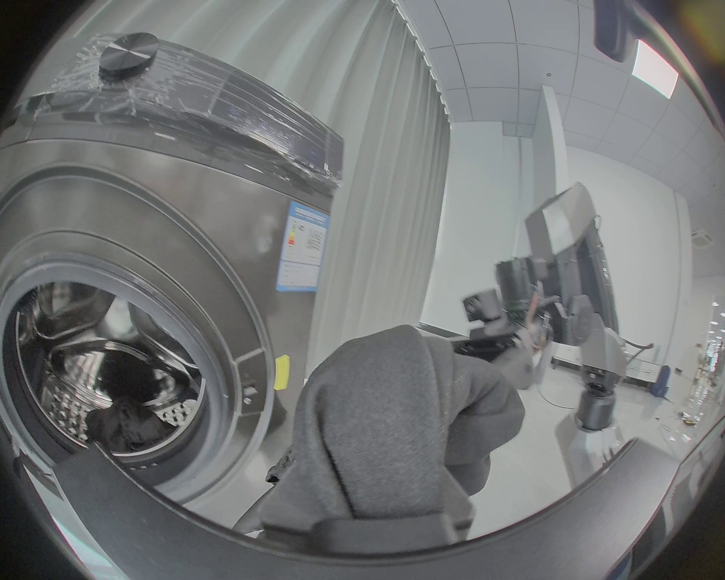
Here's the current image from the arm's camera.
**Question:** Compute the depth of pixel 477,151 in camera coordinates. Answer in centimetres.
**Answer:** 190 centimetres

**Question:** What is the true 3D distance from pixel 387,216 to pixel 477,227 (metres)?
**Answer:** 1.41 metres

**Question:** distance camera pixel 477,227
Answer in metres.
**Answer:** 1.99 metres

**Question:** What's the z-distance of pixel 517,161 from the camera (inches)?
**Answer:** 67 inches

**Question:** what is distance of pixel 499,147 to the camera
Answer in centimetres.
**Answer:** 177 centimetres

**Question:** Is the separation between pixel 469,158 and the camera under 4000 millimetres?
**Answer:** Yes

